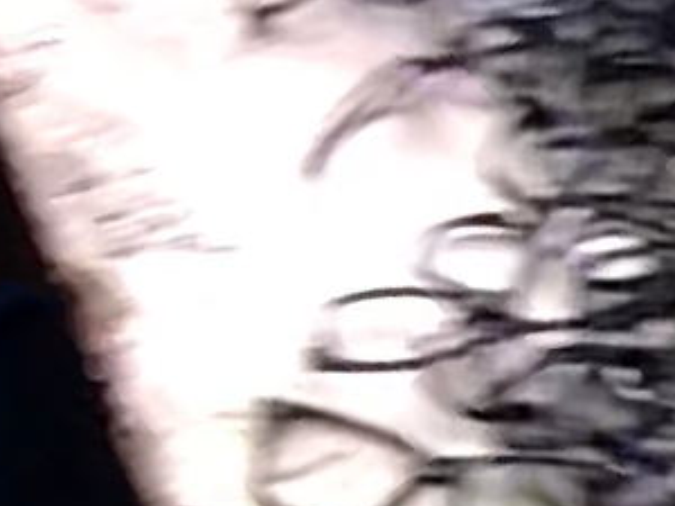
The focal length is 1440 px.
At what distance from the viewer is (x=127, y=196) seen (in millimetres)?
680

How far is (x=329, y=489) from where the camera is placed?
56.4 centimetres

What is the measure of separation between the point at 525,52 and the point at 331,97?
0.098m

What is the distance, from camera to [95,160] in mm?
693

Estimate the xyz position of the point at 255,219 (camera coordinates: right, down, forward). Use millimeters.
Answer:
(-37, -16, 669)

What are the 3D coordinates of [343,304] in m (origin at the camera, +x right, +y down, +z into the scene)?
(0.003, 0.022, 0.617)

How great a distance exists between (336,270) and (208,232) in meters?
0.068

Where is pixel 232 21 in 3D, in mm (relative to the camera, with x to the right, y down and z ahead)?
(-54, -121, 758)

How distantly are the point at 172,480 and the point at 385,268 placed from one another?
0.432 feet

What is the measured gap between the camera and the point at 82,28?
0.761 metres

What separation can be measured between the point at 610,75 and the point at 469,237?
12.1 centimetres

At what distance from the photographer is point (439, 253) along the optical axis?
639 millimetres

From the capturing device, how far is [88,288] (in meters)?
0.641

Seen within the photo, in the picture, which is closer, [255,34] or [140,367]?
[140,367]

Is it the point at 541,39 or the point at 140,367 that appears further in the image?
the point at 541,39

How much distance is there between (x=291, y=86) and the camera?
2.357 ft

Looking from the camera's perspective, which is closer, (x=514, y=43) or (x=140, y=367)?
(x=140, y=367)

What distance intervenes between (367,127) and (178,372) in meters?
0.165

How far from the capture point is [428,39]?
2.339ft

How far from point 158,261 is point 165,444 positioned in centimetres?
10.0

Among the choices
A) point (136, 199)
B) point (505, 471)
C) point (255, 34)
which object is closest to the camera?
point (505, 471)

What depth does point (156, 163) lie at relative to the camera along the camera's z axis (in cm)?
69.8

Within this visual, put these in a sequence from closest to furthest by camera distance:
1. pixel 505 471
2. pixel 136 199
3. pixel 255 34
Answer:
pixel 505 471, pixel 136 199, pixel 255 34
